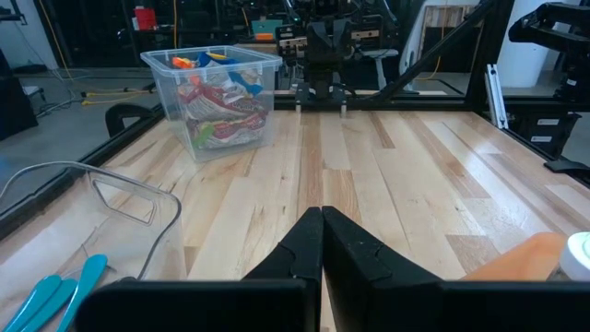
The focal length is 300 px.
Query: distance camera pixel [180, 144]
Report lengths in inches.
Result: 21.6 in, roughly.
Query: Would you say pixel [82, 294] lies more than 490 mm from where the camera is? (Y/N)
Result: N
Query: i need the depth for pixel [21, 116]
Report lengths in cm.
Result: Maybe 297.4 cm.
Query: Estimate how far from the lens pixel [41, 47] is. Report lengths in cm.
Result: About 394.7 cm from the camera.
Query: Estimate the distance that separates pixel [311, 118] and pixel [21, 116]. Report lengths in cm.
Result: 365.2 cm or so.
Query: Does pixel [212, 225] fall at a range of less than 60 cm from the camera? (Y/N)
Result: Y
